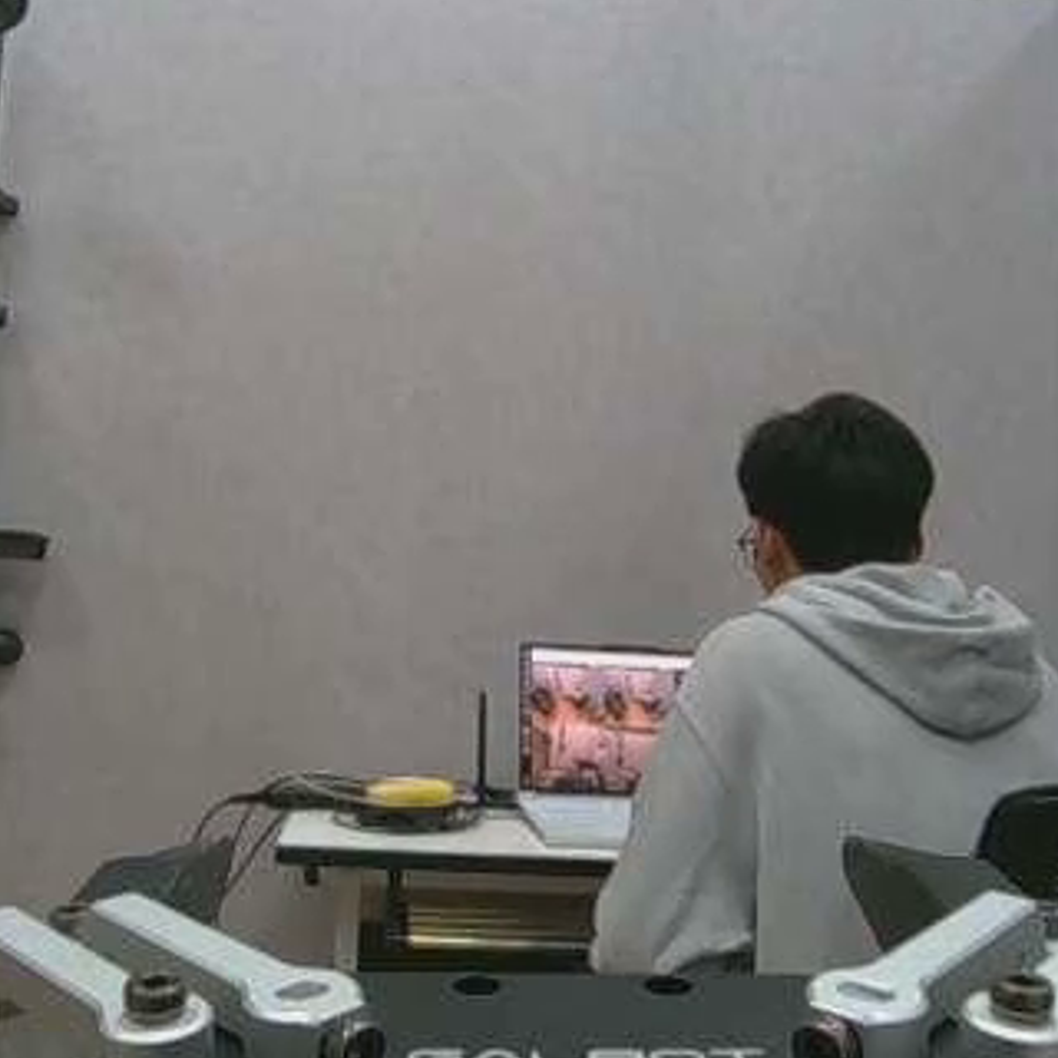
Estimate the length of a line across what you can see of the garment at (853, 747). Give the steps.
Real size ~ 46.9 cm
Opposite edges: (597, 940), (1027, 616)
Apparent size = sqrt((1027 - 597)**2 + (940 - 616)**2) = 538 px
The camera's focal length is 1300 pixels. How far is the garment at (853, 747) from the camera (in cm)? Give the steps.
Depth = focal length * real size / apparent size = 1300 * 46.9 / 538 = 113.3 cm
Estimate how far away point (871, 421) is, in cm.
124.7
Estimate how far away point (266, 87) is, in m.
2.07
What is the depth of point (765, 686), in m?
1.11
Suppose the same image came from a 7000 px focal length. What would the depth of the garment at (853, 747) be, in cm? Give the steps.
Depth = focal length * real size / apparent size = 7000 * 46.9 / 538 = 610.2 cm
